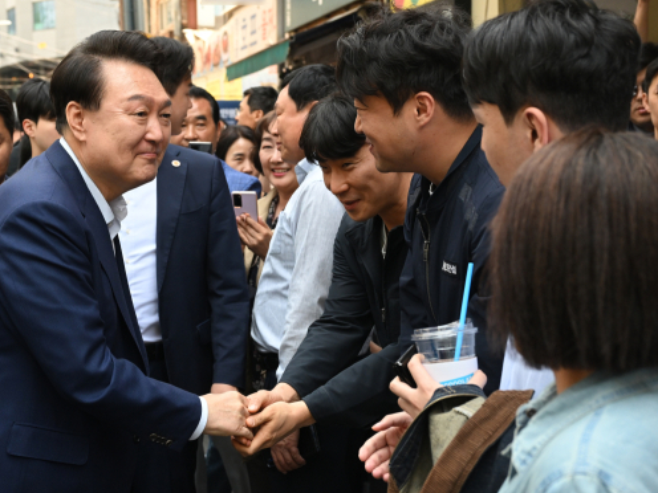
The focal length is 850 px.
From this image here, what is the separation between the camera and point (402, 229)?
302 cm

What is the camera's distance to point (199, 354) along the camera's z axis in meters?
3.65

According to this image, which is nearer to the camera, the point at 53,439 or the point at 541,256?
the point at 541,256

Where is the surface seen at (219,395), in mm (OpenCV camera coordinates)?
(-371, 506, 2866)

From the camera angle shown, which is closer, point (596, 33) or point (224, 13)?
point (596, 33)

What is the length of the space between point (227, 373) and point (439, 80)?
5.57 feet

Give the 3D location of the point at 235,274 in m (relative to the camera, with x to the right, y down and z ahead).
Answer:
(-0.41, 0.13, 3.72)

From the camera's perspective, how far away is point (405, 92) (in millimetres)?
2472

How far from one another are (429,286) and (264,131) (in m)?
3.33

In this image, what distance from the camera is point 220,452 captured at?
4.63 metres

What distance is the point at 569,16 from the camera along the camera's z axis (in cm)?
183

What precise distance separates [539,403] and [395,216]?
1.84 metres

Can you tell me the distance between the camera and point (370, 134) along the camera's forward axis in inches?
100

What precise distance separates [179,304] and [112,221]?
2.76 ft

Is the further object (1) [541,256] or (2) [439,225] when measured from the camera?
(2) [439,225]

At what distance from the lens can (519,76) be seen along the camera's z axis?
181 centimetres

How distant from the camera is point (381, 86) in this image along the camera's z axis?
2489 mm

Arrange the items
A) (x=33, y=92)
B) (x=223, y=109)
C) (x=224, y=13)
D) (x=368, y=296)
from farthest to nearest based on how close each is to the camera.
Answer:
(x=224, y=13)
(x=223, y=109)
(x=33, y=92)
(x=368, y=296)

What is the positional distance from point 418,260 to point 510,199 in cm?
132

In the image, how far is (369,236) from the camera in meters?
3.13

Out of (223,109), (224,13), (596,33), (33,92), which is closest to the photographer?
(596,33)

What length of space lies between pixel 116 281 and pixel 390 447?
3.49 feet

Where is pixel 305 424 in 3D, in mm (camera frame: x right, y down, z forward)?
(-81, 620, 2945)
